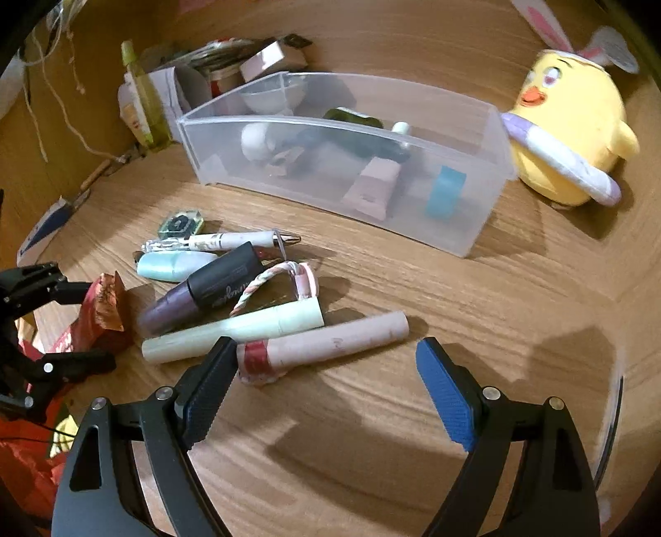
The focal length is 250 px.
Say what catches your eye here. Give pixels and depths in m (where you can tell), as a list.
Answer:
- braided cord (260, 277)
- yellow chick plush (570, 124)
- pink tube (331, 339): 0.115 m
- clear bin (455, 231)
- small green gadget (182, 225): 0.178 m

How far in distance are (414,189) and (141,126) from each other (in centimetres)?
43.2

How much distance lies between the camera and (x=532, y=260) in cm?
15.1

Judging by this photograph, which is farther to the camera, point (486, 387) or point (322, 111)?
point (322, 111)

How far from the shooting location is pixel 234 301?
14.4 cm

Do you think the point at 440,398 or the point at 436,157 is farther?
the point at 436,157

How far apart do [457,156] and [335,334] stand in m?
0.105

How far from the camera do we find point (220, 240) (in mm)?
158

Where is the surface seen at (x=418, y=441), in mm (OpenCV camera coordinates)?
(44, 79, 97)

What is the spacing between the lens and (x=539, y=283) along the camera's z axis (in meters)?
0.139

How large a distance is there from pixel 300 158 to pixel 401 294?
0.109 meters

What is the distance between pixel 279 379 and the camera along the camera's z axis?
12.1 cm

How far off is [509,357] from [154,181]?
1.300 feet

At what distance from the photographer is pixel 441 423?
10.1 centimetres

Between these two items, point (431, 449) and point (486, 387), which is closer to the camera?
point (486, 387)

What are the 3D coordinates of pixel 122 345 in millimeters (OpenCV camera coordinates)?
(-137, 48, 127)

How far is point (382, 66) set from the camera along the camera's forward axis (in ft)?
0.872

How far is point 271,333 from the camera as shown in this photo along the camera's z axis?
4.67 inches
